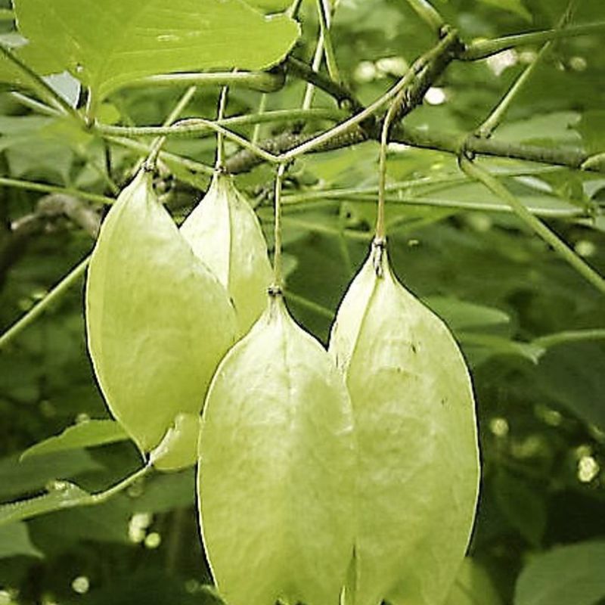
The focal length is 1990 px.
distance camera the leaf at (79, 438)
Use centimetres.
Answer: 41.0 cm
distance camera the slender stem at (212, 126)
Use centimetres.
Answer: 33.6 cm
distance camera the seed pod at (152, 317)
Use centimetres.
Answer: 31.9 cm
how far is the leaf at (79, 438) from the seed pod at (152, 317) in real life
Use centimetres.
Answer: 9.7 cm
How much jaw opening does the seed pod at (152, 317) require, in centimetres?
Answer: 2.3 cm
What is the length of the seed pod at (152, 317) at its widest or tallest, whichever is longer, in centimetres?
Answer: 4.3 cm
